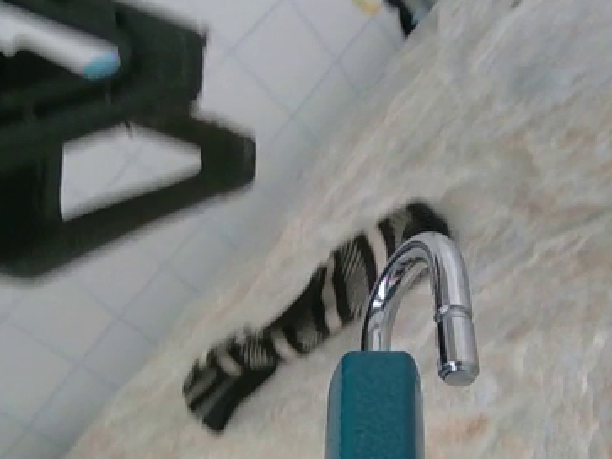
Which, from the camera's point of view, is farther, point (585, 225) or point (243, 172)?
point (585, 225)

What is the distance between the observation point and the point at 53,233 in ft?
0.62

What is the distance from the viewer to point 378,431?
0.09 metres

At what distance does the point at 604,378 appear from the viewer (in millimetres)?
310

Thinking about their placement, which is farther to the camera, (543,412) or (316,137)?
(316,137)

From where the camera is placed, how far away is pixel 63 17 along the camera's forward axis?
0.13 meters

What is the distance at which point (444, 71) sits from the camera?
2.147 feet

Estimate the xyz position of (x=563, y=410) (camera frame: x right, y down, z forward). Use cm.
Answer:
(12.9, 9.0, 31.3)

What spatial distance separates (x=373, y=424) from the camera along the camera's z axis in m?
0.09

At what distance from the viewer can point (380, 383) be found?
93 mm

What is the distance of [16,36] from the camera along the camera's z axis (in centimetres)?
63.6

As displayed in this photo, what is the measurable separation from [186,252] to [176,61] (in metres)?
0.62

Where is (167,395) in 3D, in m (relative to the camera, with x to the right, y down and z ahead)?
(-0.123, 0.149, 0.589)

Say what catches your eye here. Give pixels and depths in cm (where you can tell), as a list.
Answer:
- shackle (417, 265)
- blue padlock (371, 448): 8.6 cm

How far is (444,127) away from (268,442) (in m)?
0.31

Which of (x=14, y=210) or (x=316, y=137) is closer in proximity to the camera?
(x=14, y=210)

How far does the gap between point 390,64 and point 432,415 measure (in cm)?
48.0

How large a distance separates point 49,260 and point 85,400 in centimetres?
56.9
